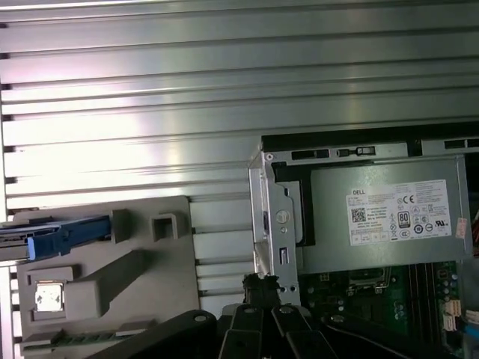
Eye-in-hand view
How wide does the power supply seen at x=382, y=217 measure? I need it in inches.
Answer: 3.0 in
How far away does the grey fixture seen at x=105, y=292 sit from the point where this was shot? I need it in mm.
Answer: 236 mm
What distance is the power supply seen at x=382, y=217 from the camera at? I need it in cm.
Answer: 21.7 cm
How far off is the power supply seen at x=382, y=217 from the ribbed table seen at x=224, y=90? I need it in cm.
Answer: 24.6 cm
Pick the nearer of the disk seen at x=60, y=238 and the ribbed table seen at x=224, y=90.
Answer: The disk
